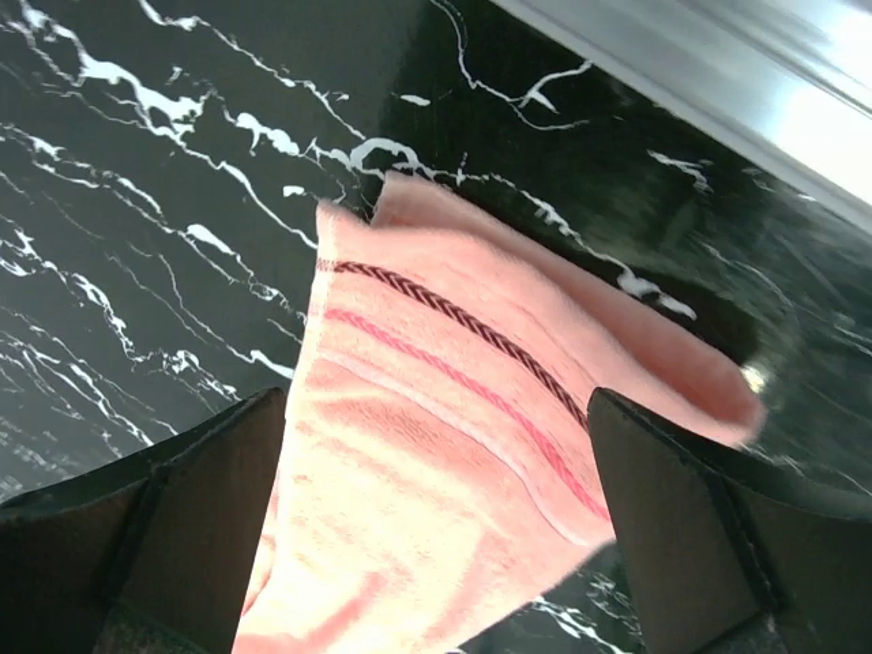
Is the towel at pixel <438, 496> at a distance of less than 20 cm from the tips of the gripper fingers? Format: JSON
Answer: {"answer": true}
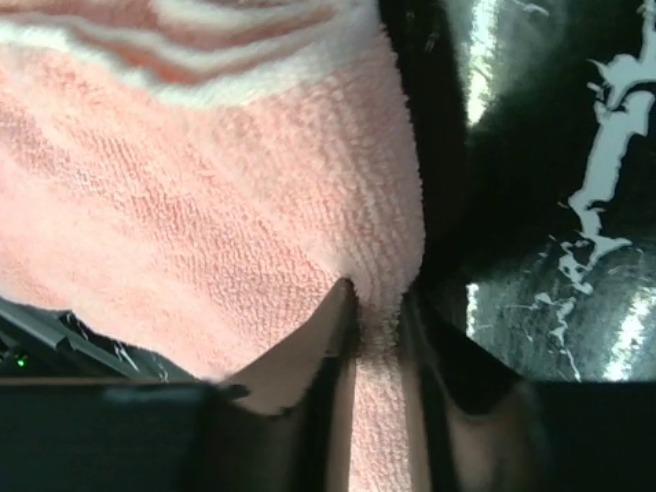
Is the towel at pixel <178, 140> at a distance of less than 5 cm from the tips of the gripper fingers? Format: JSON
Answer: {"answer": false}
